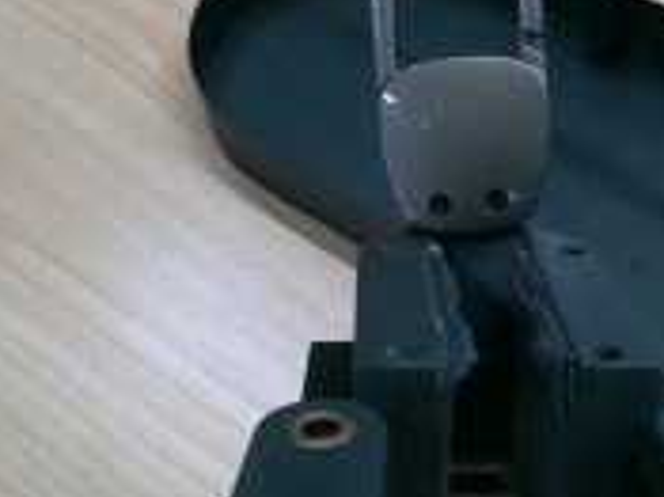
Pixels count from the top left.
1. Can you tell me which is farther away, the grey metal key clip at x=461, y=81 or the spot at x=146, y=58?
The spot at x=146, y=58 is more distant.
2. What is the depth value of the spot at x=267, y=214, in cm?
Depth: 32.4 centimeters.
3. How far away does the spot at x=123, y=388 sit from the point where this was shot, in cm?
Estimated at 28.7 centimeters.
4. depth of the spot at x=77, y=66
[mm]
I'd estimate 377 millimeters.
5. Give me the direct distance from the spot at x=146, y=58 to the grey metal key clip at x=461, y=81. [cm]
~29.1 centimeters
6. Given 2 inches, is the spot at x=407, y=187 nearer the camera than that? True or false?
False.
